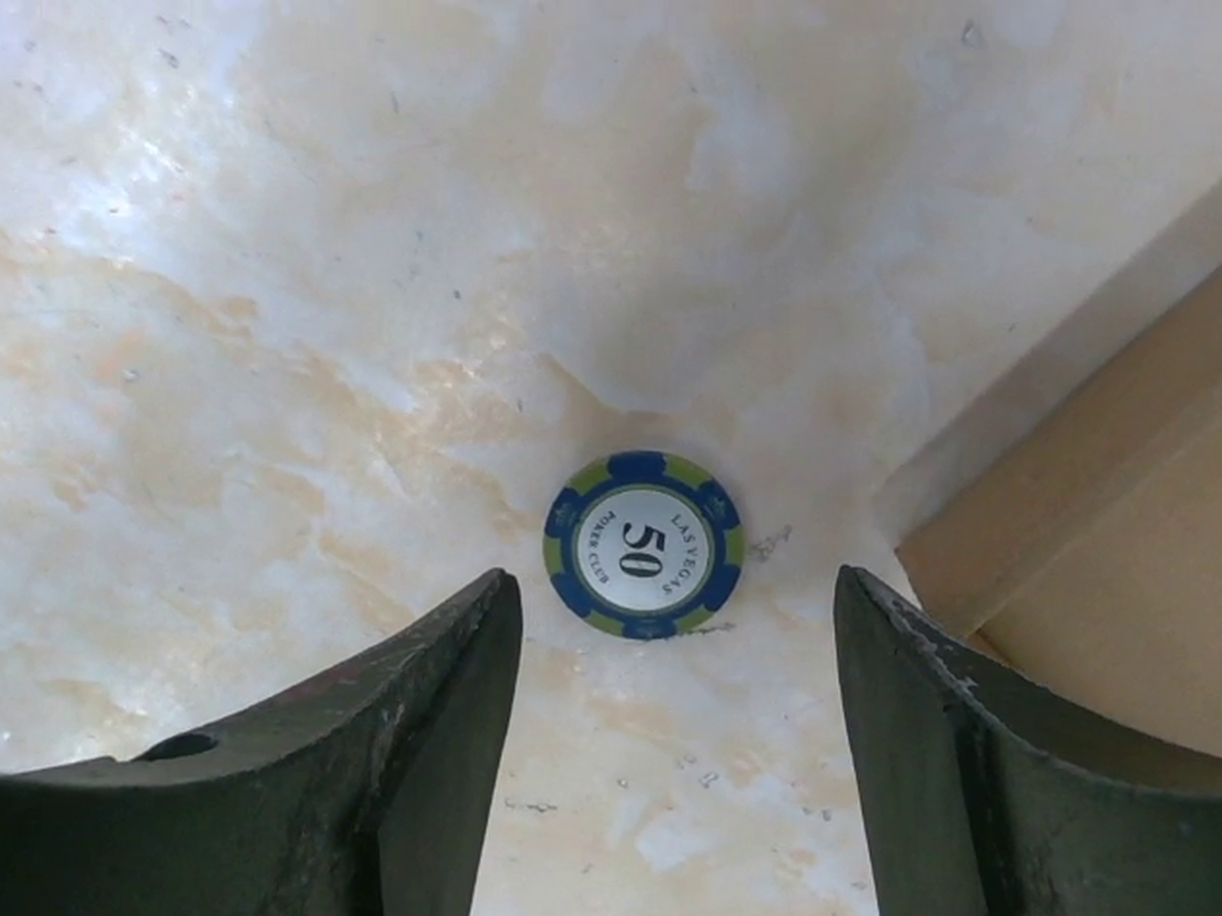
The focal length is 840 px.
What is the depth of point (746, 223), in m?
0.150
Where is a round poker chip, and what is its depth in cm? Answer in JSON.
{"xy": [645, 533], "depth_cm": 16.8}
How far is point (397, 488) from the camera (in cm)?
16.5
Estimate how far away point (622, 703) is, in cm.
18.0
